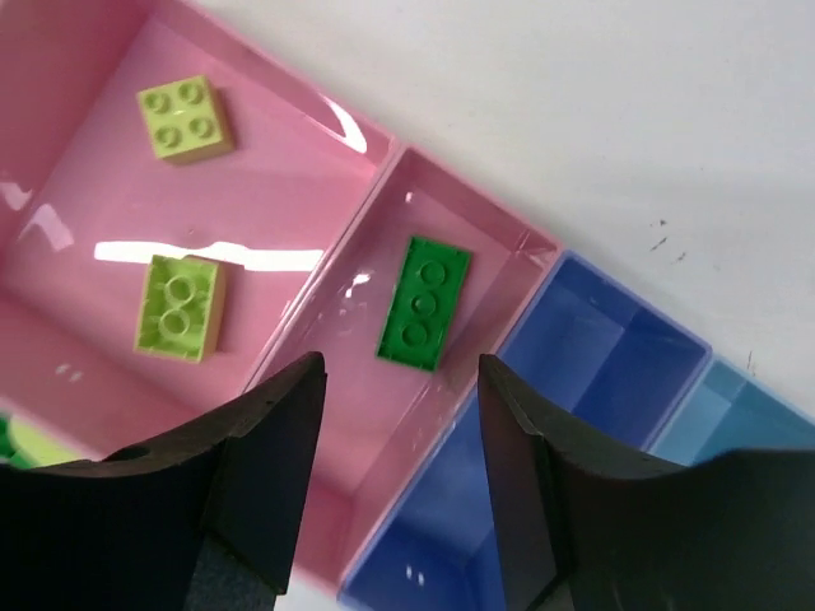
From the end effector fingertips to the lime square brick @ (182, 111) it is 170 mm.
The side of the gripper that the blue bin @ (590, 344) is on is the right.
Measured from the fingertips, the small green brick @ (434, 267) is 108 mm away.
The fingertips would draw even with the blue bin @ (590, 344) after a forward move of 72 mm.
In the left-right direction, the pink bin @ (312, 210) is displaced from the claw by 49 mm to the left.
